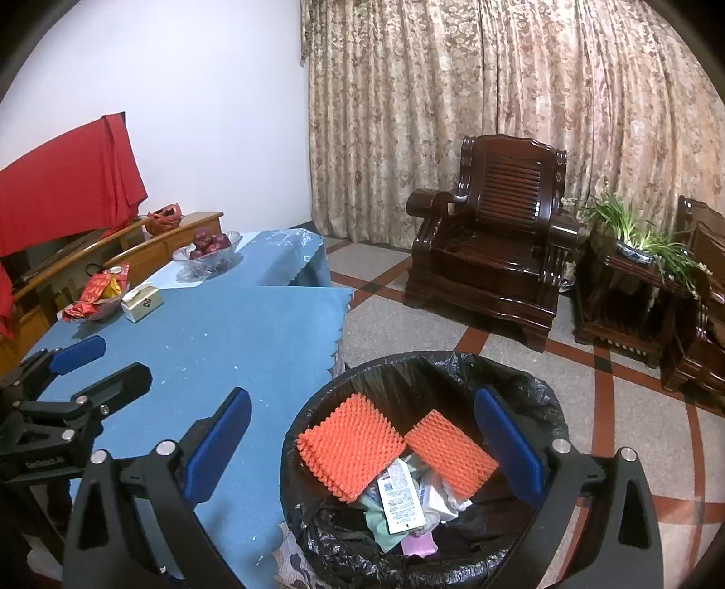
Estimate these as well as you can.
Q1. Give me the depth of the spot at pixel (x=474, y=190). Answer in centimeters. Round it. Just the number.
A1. 159

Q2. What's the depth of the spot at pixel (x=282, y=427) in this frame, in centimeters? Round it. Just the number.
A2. 35

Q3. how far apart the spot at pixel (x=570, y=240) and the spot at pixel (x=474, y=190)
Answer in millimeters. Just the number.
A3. 866

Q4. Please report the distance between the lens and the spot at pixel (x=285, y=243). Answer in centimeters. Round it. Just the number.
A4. 105

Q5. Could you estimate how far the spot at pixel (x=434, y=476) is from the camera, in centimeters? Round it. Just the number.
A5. 34

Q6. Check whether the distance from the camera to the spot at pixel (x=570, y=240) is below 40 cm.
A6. Nope

